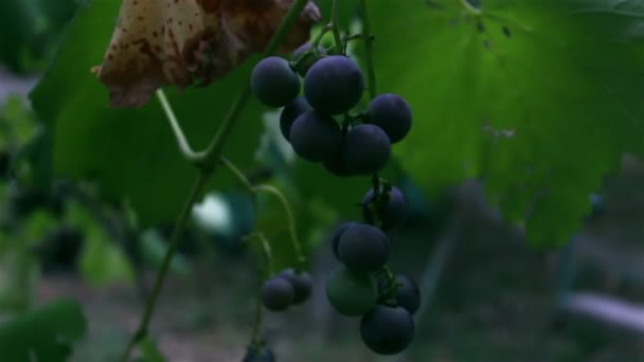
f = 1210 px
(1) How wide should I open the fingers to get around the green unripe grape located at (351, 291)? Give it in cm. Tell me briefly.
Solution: Something like 1.4 centimetres.
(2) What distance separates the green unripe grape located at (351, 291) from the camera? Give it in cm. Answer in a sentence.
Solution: It's roughly 30.6 centimetres from the lens.
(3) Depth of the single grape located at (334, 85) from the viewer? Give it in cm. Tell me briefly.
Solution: Somewhere near 29.3 centimetres.
